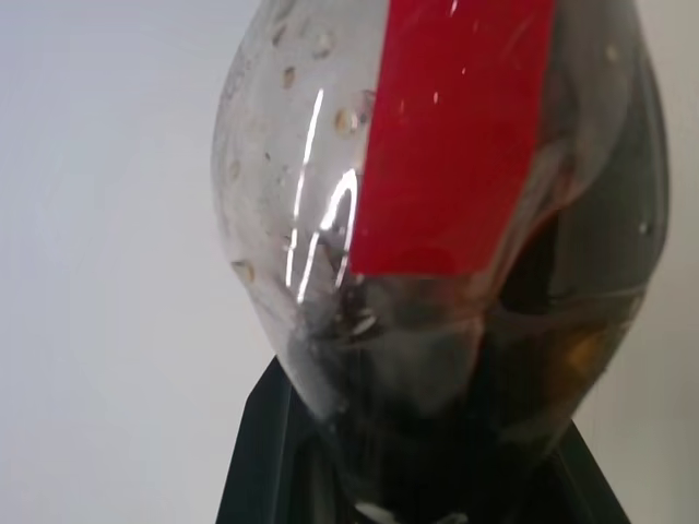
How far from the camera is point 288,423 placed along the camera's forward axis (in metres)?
0.064

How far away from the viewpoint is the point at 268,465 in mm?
60

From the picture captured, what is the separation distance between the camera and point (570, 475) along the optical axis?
0.209 feet

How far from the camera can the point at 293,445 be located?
0.061m

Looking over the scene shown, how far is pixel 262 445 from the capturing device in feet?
0.204

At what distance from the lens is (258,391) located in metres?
0.070

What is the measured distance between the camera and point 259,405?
0.067 m

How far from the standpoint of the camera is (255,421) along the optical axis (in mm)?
65
